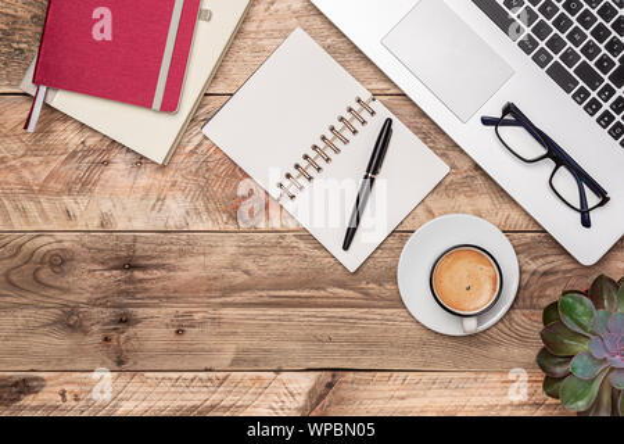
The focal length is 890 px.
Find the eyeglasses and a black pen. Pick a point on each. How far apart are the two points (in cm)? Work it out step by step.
Eyeglasses: pixel (549, 149), depth ≈ 86.7 cm
Black pen: pixel (369, 182), depth ≈ 90.5 cm
Gap in the image plane ≈ 17.5 cm
Depth gap = 90.5 - 86.7 = 3.8 cm
Distance = sqrt(gap in the image plane^2 + depth gap^2) = sqrt(17.5^2 + 3.8^2) = 17.9 cm
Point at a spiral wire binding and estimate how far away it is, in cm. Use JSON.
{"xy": [326, 147], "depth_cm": 91.6}
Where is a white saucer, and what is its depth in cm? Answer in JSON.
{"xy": [431, 253], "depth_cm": 90.0}
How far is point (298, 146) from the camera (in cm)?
91.8
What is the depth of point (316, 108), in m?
0.917
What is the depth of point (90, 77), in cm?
91.6
